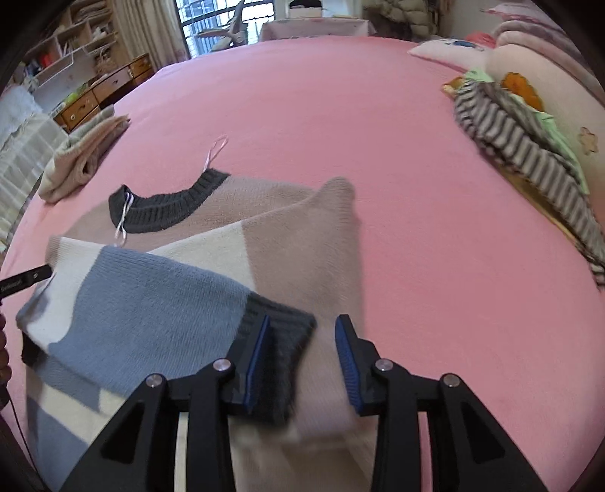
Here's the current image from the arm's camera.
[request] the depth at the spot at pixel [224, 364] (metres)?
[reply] Roughly 0.074 m.
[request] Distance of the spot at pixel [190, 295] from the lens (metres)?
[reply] Roughly 0.145 m.
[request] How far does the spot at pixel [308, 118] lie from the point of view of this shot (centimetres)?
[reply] Roughly 28.0 cm.
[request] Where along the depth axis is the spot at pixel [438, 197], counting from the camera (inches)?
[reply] Roughly 8.0 in.
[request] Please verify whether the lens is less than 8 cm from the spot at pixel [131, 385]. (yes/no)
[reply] No.
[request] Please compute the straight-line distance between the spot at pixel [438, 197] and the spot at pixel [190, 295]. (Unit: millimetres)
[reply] Roughly 242 mm.
